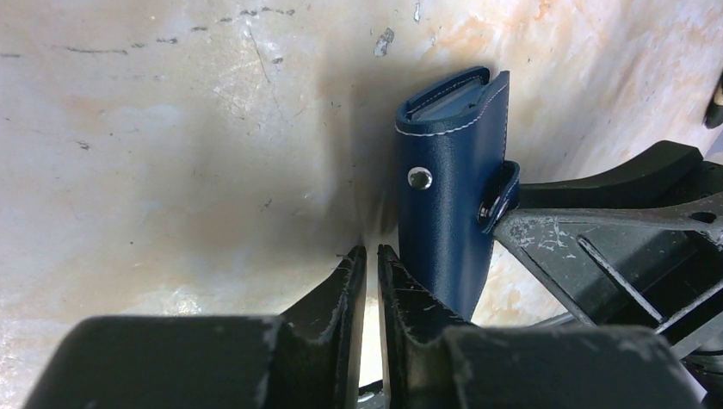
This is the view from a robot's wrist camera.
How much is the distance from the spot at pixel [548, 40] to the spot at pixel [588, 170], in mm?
approx 134 millimeters
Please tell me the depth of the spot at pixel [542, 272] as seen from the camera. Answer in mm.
Around 153 millimeters.
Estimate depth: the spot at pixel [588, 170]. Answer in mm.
Roughly 259 millimeters from the viewpoint.
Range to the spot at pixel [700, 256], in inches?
Roughly 5.9 inches.
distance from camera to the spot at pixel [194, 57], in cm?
The camera is 8.5 centimeters from the spot at pixel [194, 57].
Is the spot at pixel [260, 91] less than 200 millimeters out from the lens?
yes
